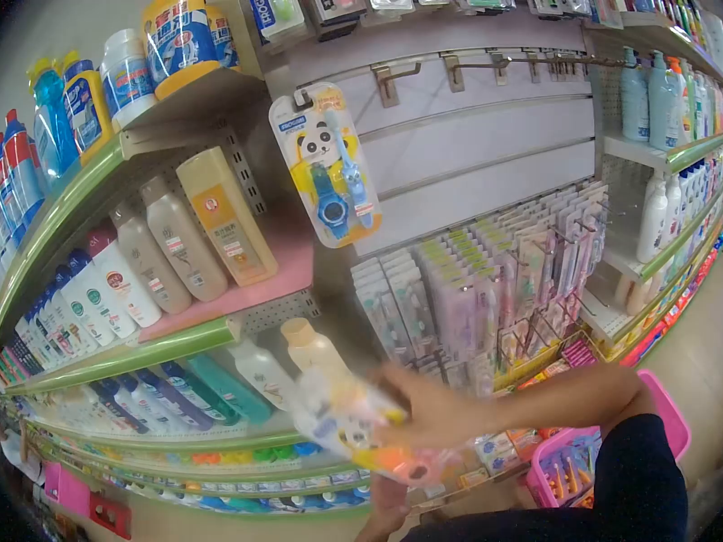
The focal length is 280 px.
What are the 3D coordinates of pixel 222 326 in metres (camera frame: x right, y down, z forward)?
(-0.165, 0.067, 0.299)

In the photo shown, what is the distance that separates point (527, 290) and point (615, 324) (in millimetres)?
590

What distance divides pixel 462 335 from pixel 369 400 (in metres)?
0.271

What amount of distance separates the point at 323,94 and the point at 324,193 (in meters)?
0.119

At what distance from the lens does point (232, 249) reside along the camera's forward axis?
30.9cm

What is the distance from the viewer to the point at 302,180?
0.317m

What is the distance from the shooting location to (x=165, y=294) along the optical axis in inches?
12.72

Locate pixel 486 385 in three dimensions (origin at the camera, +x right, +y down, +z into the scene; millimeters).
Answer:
(315, 298, 622)

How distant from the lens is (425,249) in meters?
0.483

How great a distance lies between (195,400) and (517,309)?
2.385 ft

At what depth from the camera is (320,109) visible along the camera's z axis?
0.910 ft

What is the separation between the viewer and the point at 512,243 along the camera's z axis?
0.431 metres

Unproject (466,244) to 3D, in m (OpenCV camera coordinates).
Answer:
(0.179, -0.044, 0.457)

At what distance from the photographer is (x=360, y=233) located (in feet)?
1.209

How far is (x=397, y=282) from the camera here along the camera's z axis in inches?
17.75

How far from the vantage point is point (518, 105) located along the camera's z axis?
14.85 inches

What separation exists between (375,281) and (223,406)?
42.9 centimetres
